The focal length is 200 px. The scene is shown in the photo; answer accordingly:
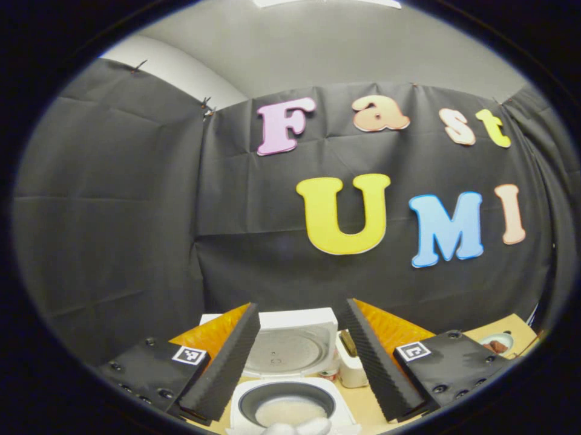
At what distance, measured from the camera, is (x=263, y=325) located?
0.28 metres

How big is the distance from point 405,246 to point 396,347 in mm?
708

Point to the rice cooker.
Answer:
[290,402]

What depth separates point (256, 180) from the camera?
87.6cm

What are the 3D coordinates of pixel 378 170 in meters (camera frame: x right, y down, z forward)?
(0.355, -0.221, 0.705)

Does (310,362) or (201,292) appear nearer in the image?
(310,362)

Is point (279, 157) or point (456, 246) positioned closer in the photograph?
point (456, 246)

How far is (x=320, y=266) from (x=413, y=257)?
1.259ft

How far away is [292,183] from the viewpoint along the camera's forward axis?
820 mm

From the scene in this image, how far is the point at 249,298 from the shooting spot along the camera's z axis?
0.81 metres

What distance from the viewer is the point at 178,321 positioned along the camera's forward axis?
67.6 centimetres

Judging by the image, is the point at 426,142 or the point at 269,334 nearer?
the point at 269,334

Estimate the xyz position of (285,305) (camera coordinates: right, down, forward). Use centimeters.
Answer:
(-2.4, 43.6, 76.4)

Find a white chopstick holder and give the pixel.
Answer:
(351, 366)

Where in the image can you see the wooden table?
[507, 325]

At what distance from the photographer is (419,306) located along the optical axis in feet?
1.97

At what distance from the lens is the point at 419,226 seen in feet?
2.09

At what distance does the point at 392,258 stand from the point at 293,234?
0.42m

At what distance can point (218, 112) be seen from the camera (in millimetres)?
1034

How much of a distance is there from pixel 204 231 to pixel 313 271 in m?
0.57
